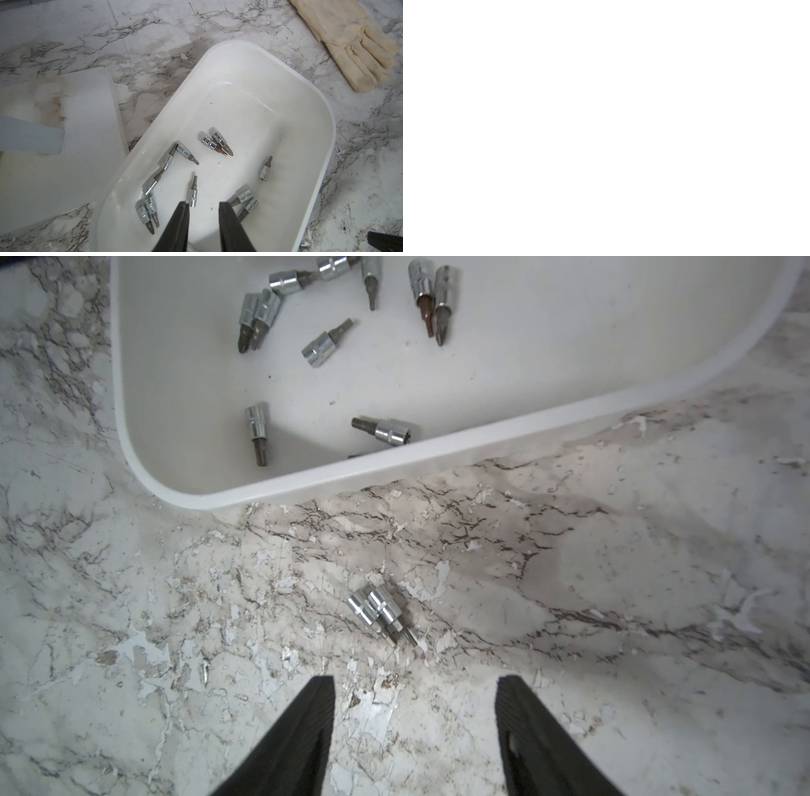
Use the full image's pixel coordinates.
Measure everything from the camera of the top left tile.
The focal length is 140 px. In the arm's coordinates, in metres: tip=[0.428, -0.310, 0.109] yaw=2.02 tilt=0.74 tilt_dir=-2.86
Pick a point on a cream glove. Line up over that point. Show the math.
Cream glove: pixel (348, 43)
Spot straight below the gripper: (193, 190)
Offset right in the picture ≈ 0.277 m
Offset up in the picture ≈ 0.229 m
Picture right, in the arm's axes = (cos(yaw), sin(yaw)) = (cos(2.02), sin(2.02)) = (-0.434, 0.901)
Picture up, in the arm's axes = (-sin(yaw), cos(yaw)) = (-0.901, -0.434)
Move = offset right × picture right + offset up × picture up = 0.277 × (-0.434, 0.901) + 0.229 × (-0.901, -0.434) = (-0.327, 0.150) m
Goal = tip + move = (0.428, -0.310) + (-0.327, 0.150) = (0.101, -0.160) m
Distance to move = √((-0.327)² + 0.150²) = 0.360 m
Already lined up (within 0.02 m)? 0.360 ≥ 0.02, so no
